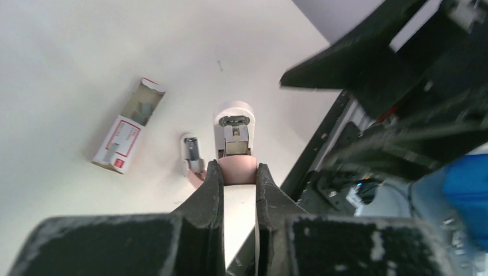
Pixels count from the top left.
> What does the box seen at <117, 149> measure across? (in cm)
About 3.5cm
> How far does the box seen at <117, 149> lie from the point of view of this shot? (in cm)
About 30.5cm
